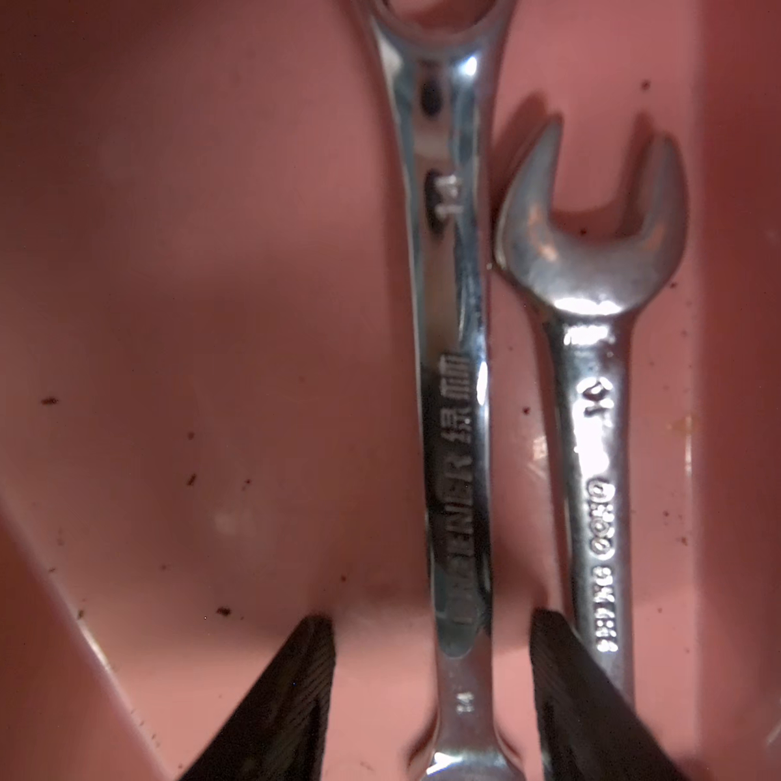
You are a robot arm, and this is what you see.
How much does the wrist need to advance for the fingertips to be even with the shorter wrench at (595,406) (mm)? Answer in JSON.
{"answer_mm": 5}
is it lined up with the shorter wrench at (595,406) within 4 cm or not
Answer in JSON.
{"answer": false}
